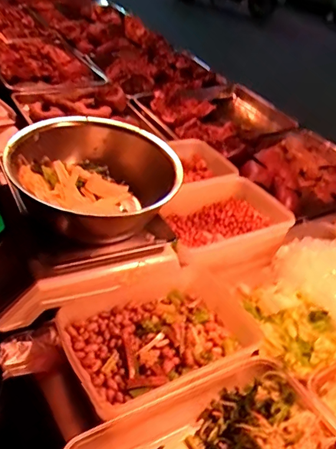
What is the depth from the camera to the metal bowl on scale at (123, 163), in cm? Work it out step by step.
Opposite edges: (3, 171), (182, 171)
Real span across the view ~ 30.6 cm
Span in pixels = 182 - 3 = 179 px
Focal length ~ 460 px
Distance from the camera = focal length * real span / span in pixels = 460 * 30.6 / 179 = 78.6 cm
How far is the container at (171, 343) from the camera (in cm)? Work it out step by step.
Opposite edges: (74, 374), (237, 297)
Real span across the view ~ 27.9 cm
Span in pixels = sqrt((237 - 74)**2 + (374 - 297)**2) = 180 px
Distance from the camera = focal length * real span / span in pixels = 460 * 27.9 / 180 = 71.3 cm
